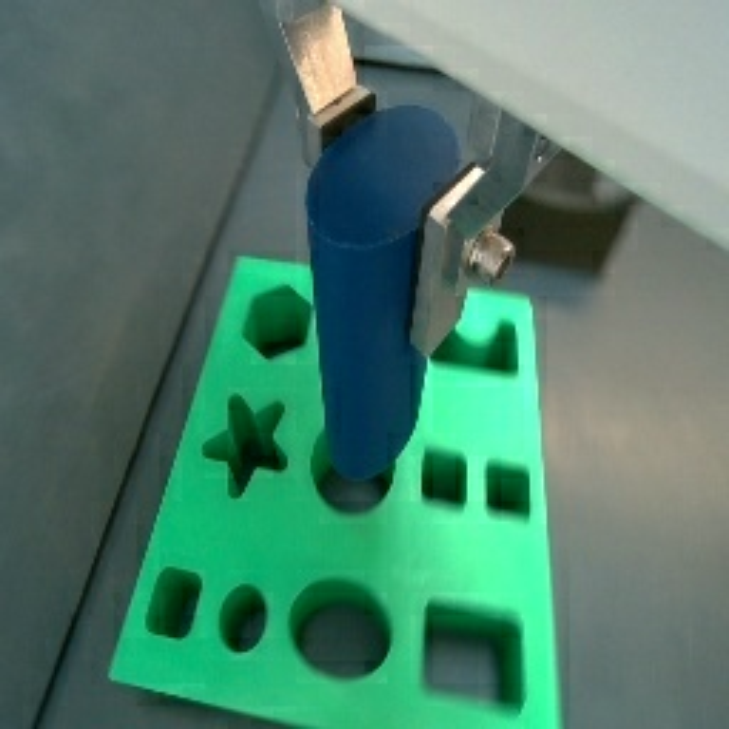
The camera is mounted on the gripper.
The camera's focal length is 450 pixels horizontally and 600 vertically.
green block (x, y):
<200, 613>
distance from camera to point <596, 103>:
6.3 centimeters.
point <710, 494> depth value:
32.5 centimeters.
the tall blue peg observed depth:
11.9 centimeters.
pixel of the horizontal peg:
Horizontal peg not visible.
